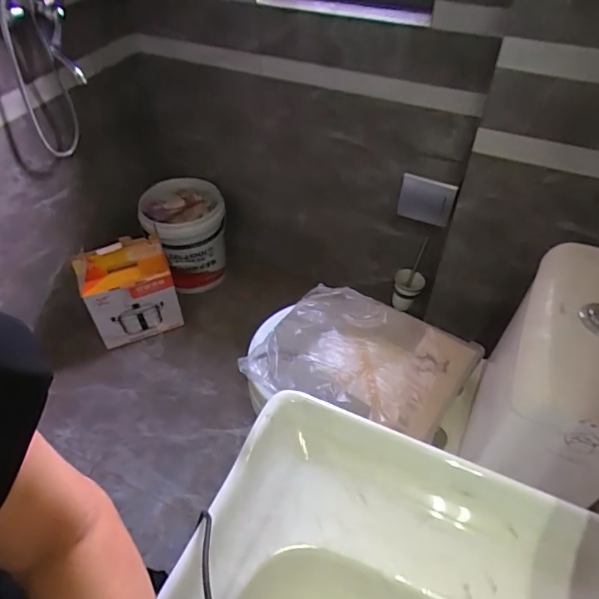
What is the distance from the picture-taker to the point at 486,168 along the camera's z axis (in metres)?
1.119

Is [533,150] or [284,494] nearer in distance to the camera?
[284,494]

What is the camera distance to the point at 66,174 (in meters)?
1.521

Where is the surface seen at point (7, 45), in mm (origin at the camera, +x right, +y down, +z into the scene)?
(-755, -656, 1218)

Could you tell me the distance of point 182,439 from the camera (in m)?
1.474

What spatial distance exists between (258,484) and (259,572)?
87mm

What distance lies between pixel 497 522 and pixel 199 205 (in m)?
1.510

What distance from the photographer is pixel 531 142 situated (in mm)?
1026

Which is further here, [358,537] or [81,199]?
[81,199]

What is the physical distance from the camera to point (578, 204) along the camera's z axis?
1099 mm

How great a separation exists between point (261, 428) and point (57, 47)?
1.237 metres

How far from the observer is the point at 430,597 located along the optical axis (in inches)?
18.42

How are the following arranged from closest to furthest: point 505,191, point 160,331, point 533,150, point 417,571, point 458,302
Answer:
point 417,571, point 533,150, point 505,191, point 458,302, point 160,331

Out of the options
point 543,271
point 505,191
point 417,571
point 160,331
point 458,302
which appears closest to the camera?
point 417,571

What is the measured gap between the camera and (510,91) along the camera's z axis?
3.100 ft

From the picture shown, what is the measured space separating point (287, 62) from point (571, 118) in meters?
0.822

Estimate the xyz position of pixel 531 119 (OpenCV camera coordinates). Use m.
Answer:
(0.486, -0.377, 0.986)

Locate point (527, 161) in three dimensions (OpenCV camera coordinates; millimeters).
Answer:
(511, -310, 1059)

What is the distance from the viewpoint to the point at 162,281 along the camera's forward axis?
163.9 centimetres

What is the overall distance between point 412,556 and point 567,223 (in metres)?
0.960

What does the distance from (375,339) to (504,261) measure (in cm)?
49.9

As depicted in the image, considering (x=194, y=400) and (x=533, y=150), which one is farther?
(x=194, y=400)

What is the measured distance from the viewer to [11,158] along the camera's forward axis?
1.340 meters
